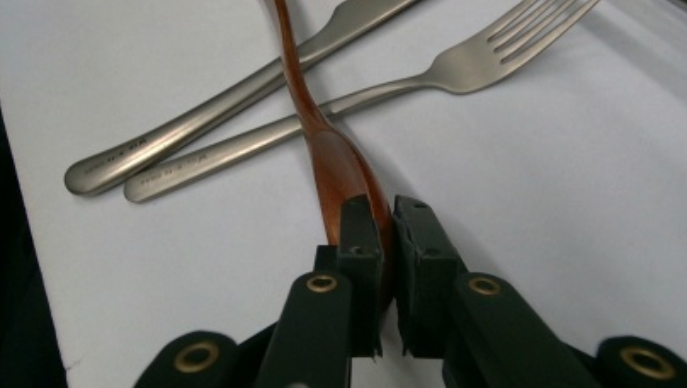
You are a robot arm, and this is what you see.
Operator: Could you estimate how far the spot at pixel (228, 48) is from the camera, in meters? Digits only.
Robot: 0.171
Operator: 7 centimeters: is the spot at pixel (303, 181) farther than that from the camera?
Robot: Yes
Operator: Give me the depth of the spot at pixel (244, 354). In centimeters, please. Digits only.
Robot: 6.0
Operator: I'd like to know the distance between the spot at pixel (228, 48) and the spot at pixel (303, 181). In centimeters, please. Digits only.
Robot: 8.0
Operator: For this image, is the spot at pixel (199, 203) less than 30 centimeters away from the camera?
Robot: Yes
